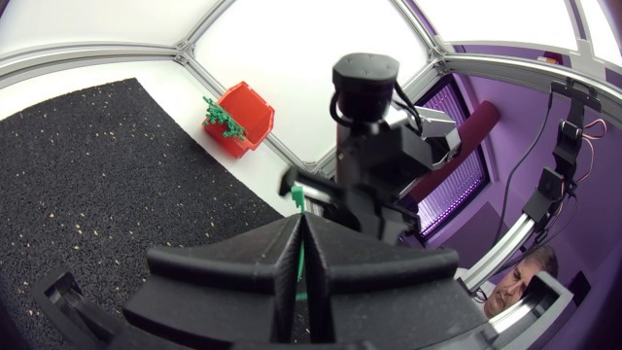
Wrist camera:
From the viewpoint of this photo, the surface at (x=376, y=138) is 18.2cm away.
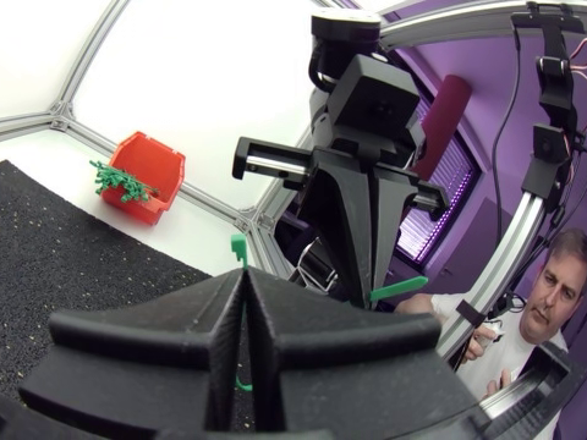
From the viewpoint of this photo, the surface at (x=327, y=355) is 4.0cm away.
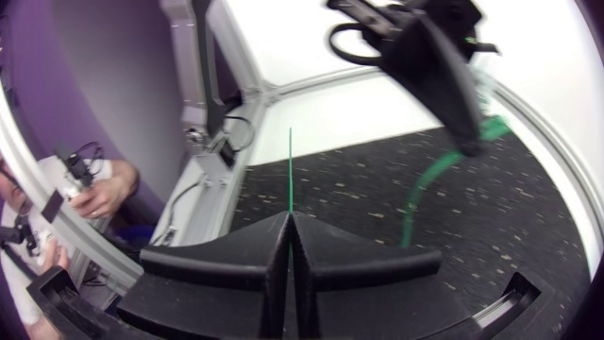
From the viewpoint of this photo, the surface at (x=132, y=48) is 89.2cm away.
